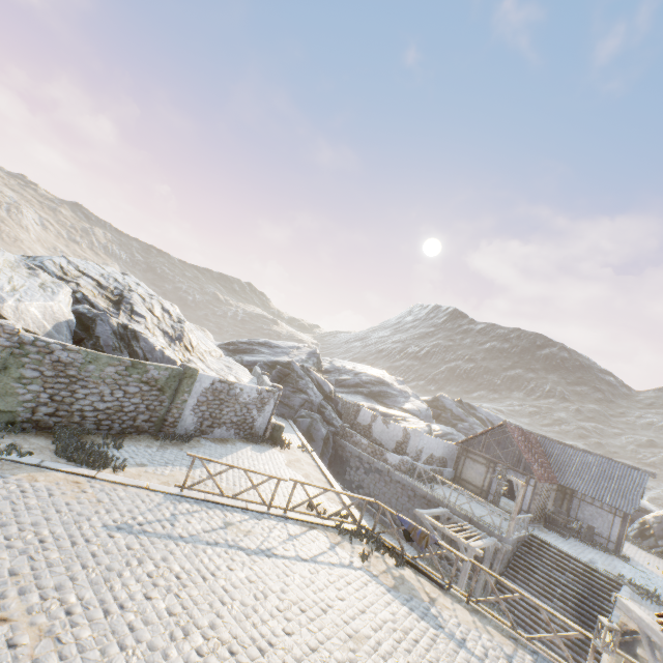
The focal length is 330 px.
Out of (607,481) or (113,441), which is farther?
(607,481)

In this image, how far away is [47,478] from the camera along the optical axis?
8820 millimetres

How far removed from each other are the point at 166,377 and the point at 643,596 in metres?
24.8

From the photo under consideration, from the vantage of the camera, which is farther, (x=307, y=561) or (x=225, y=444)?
(x=225, y=444)

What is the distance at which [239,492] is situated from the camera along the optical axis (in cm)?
1096

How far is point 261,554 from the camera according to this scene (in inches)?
350

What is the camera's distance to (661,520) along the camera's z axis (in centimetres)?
2839

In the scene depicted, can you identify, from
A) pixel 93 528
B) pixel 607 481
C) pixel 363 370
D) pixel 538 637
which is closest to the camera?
pixel 93 528

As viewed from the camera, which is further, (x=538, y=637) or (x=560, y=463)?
(x=560, y=463)

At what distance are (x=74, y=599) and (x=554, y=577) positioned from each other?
72.3 feet

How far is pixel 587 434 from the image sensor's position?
76062 millimetres

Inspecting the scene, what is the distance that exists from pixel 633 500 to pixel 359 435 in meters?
19.1

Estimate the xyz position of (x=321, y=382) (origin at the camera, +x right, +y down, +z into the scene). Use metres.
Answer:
(-0.92, 4.80, 31.05)

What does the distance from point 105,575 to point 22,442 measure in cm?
623

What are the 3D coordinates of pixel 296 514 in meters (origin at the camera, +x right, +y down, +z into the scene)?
(-1.23, 6.46, 11.72)

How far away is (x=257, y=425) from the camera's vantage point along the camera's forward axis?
61.5 feet

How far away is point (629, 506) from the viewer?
22484mm

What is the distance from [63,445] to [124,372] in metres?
3.22

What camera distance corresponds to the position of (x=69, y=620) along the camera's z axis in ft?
17.8

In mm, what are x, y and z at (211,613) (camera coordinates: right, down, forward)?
(-2355, 5555, 6523)

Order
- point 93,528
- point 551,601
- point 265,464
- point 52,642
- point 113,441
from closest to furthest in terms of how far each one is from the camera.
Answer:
point 52,642, point 93,528, point 113,441, point 265,464, point 551,601

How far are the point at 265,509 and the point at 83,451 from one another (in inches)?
238

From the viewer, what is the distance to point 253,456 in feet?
52.7
